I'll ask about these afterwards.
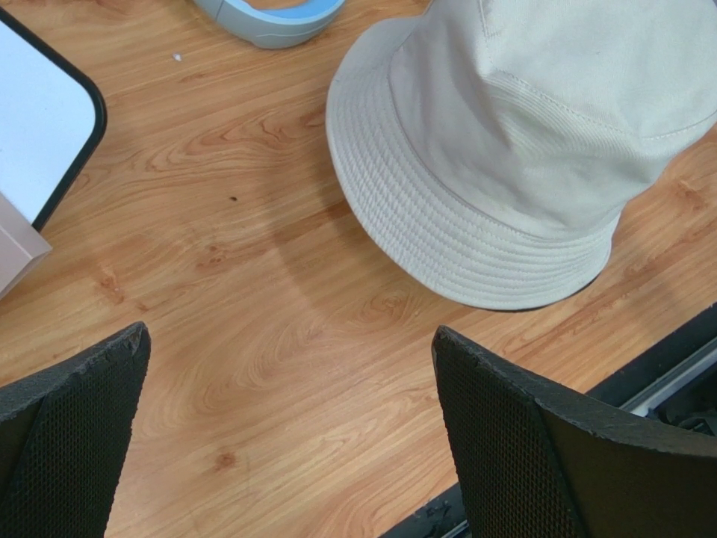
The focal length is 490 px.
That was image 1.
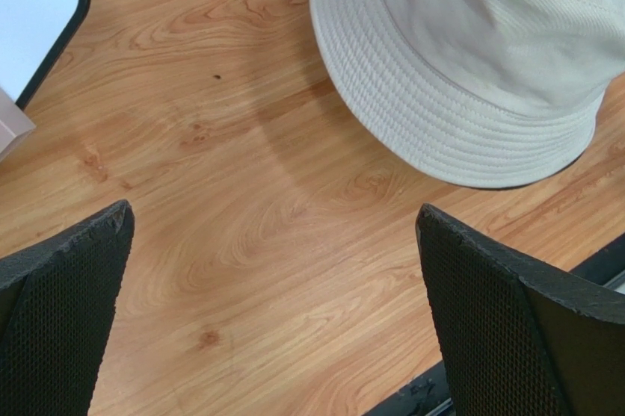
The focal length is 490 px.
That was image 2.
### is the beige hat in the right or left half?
right

